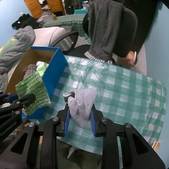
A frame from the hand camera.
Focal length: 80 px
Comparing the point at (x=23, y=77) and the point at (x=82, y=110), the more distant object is the point at (x=23, y=77).
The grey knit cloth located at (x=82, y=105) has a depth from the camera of 94 millimeters.
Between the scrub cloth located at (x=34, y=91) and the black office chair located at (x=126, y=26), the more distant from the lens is the black office chair.
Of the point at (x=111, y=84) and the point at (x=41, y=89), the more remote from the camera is the point at (x=111, y=84).
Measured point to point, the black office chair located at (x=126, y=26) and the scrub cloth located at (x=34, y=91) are 548 millimeters apart.
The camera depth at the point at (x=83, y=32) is 1338 millimeters.
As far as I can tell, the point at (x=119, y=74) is 334 millimeters from the camera.
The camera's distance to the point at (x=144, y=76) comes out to 312 millimeters.
